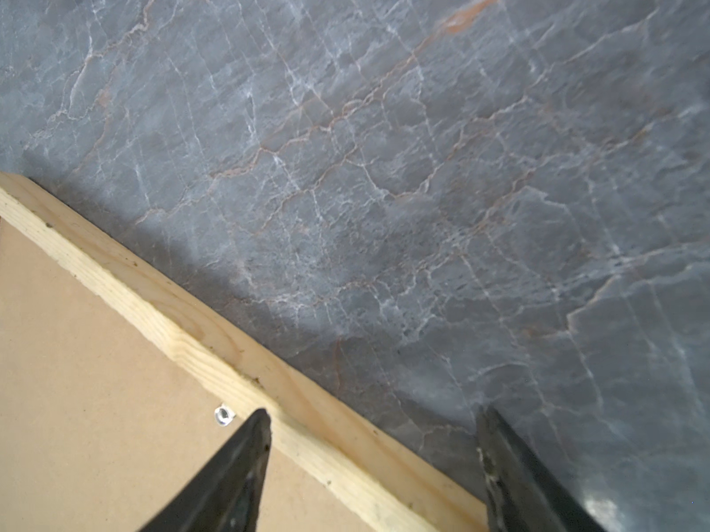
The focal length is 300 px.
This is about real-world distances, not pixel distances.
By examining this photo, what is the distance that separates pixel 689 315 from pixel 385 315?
0.084m

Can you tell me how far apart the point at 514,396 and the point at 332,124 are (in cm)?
10.9

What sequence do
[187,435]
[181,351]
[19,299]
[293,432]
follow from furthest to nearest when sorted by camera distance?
[19,299] > [187,435] > [181,351] > [293,432]

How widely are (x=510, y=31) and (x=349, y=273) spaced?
0.090 m

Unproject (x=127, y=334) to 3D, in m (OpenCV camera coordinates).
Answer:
(-0.120, 0.033, 0.167)

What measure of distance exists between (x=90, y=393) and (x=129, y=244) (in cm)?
8.6

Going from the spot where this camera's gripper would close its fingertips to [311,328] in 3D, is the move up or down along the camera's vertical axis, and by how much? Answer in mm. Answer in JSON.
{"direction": "up", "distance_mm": 24}

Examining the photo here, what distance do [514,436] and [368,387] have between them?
5.0 cm

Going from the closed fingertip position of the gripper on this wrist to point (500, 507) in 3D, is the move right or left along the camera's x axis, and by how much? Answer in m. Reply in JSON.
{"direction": "right", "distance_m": 0.032}

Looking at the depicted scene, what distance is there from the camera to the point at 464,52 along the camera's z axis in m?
0.093

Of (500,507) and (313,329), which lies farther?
(313,329)

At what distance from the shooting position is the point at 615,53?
0.077 meters

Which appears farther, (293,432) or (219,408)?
(219,408)

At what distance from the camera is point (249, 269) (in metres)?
0.135

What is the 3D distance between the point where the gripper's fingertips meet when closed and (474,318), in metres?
0.046

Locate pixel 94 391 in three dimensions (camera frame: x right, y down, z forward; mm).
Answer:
(-148, 66, 183)

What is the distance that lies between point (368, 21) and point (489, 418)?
132 millimetres

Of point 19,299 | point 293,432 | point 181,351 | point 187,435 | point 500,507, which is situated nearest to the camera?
point 500,507

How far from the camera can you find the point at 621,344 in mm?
80

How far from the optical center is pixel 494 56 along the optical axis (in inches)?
3.54

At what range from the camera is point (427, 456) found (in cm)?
10.6

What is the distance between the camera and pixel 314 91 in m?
0.117

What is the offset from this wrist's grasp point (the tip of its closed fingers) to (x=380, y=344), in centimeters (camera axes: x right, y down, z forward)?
(0.5, -2.0, 1.5)

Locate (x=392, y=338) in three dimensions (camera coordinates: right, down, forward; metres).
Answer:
(0.014, 0.024, 0.109)

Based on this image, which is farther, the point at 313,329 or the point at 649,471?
the point at 313,329

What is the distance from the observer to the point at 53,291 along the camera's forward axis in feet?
0.644

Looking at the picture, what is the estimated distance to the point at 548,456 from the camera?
0.294 ft
